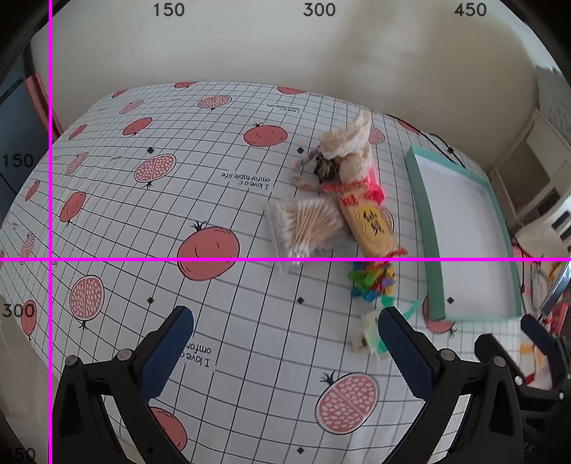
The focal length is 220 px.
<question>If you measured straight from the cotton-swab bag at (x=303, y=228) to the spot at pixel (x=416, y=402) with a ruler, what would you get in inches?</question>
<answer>Around 9in</answer>
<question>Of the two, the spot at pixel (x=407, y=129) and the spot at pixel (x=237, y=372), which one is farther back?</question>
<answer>The spot at pixel (x=407, y=129)</answer>
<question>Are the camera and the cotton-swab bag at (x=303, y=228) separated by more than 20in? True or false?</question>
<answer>False</answer>
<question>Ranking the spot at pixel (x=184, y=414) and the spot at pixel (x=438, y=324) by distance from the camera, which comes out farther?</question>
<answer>The spot at pixel (x=438, y=324)</answer>
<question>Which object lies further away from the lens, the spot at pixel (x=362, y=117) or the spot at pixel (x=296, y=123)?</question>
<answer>The spot at pixel (x=296, y=123)</answer>
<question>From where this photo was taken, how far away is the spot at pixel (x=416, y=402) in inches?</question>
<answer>Around 7in</answer>
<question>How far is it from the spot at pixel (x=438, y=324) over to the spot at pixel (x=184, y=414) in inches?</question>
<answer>Around 12in</answer>
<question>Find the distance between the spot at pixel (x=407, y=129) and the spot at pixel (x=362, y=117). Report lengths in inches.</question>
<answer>Around 12in</answer>
